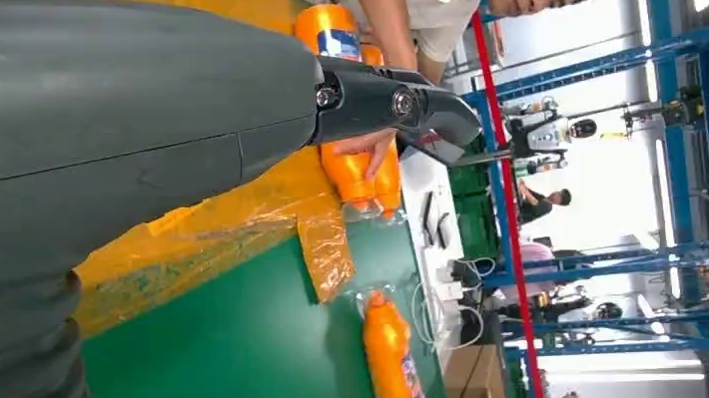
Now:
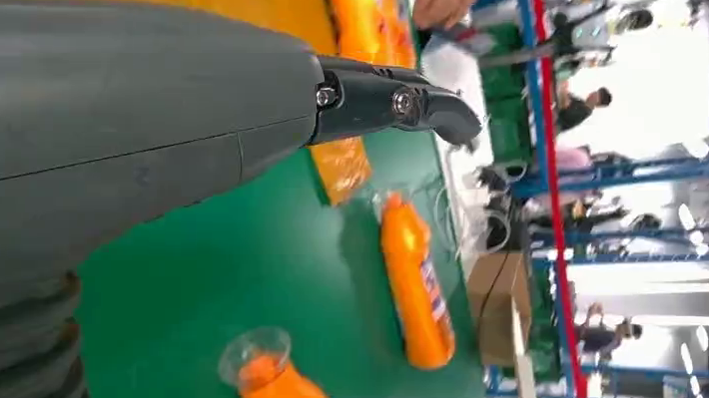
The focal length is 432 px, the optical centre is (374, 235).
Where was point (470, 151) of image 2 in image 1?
[442, 246]
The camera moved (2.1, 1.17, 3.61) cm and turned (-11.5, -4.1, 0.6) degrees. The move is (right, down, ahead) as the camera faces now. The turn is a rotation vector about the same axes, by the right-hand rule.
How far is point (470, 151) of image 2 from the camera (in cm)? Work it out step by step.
Same point in image 1: (442, 246)
Lens distortion: small
With the camera's turn undone = (442, 246) rotated by (11.5, 4.1, -0.6) degrees = (475, 157)
Disparity in y = 157 - 151 = 6 px, too small to triangulate
Depth ≈ 105.4 cm
